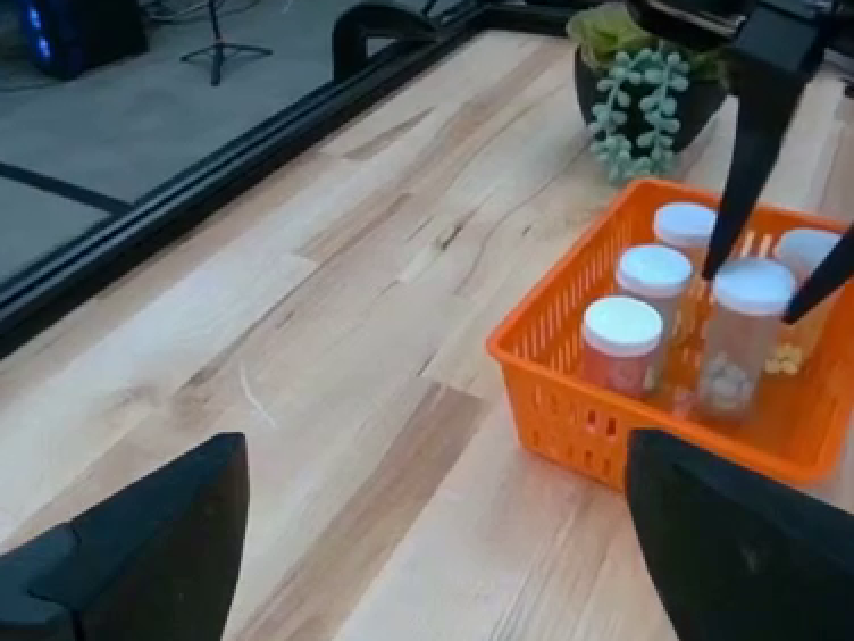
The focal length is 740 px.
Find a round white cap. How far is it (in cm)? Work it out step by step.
Pixel: (752, 285)
Endpoints: (714, 286), (796, 286)
Apparent size = 796 − 714 = 82 px
Physical size ≈ 2.8 cm
Distance from the camera = focal length × physical size ÷ apparent size = 740 × 2.8 ÷ 82 = 25.3 cm
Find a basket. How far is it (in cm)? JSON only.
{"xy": [578, 421], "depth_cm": 25.6}
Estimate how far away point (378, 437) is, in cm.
30.9
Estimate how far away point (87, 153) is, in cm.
262.3
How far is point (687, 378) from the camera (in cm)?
32.3
